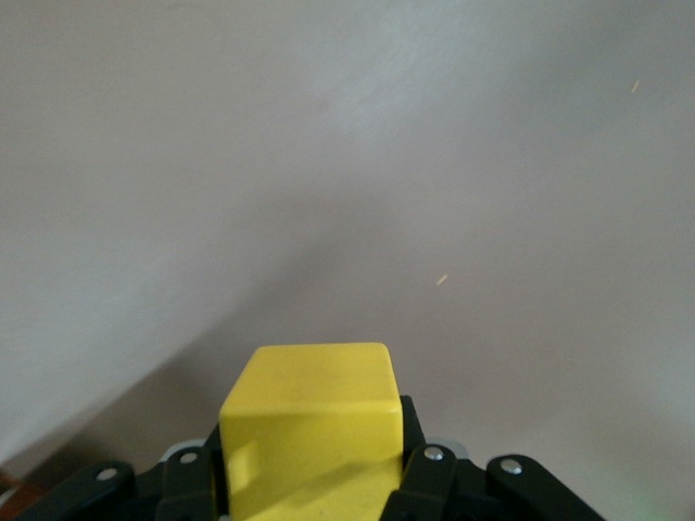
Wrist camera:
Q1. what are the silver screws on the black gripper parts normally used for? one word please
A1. fastening

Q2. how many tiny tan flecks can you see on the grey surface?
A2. there are two tiny tan flecks.

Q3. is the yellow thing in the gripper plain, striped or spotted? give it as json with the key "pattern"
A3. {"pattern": "plain"}

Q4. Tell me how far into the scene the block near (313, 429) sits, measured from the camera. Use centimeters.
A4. 11.2 cm

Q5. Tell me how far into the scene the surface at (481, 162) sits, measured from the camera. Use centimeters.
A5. 38.9 cm

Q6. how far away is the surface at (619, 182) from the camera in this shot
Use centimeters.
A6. 39.6 cm

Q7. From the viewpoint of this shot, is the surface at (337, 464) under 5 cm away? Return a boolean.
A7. false

